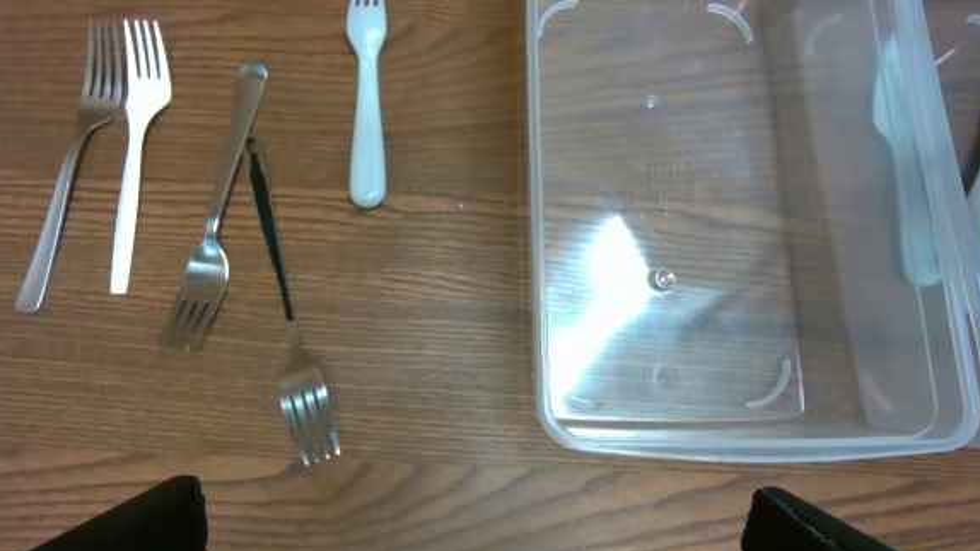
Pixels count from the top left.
Is the container seen at (x=767, y=326) right of the claw? Answer: Yes
Centring the metal fork seen at (x=205, y=280) horizontally in the frame: does it need to travel right or left? Answer: right
The container seen at (x=767, y=326) doesn't move. Which direction in the frame, up or down, does the white fork seen at (x=147, y=62) have to travel to reach it? Answer: down
Moving forward 20 in, would the gripper's fingertips go farther than the metal fork seen at (x=205, y=280)? Answer: Yes
Hey, the gripper's getting a bit close to the white fork seen at (x=147, y=62) — which way should it scoot sideways to back off? Answer: right
Which direction in the image, down or up, should the white fork seen at (x=147, y=62) be moved toward the metal fork seen at (x=205, y=280)? Answer: down
